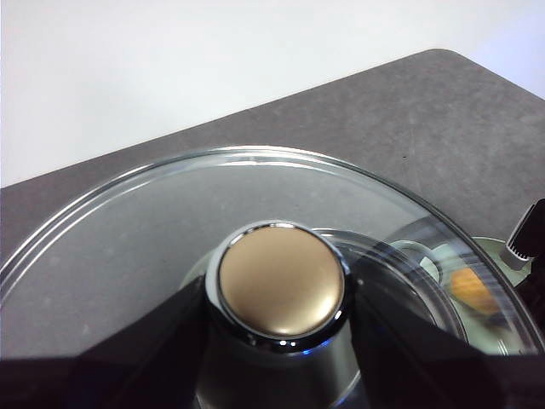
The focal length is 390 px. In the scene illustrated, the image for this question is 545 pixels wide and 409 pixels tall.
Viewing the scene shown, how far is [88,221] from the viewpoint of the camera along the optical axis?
186mm

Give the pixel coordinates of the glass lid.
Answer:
(129, 248)

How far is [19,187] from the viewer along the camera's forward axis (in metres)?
0.694

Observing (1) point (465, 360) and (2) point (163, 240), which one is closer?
(1) point (465, 360)

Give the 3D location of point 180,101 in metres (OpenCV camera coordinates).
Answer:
(-0.191, -0.201, 0.755)

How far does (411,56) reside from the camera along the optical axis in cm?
101.7

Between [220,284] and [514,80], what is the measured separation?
49.67 inches

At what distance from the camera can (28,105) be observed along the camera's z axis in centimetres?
62.1

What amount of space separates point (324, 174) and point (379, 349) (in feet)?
0.408

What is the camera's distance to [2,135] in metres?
0.628

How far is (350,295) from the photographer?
11.4cm

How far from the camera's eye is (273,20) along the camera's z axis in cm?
75.0

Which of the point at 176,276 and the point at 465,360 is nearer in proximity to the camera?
the point at 465,360

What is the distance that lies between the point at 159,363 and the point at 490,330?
0.461ft

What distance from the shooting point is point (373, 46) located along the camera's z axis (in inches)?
36.05

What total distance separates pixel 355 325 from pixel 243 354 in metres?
0.034

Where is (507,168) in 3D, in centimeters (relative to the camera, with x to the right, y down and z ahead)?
(41.2, -6.6, 70.0)

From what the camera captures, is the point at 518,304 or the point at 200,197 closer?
the point at 518,304
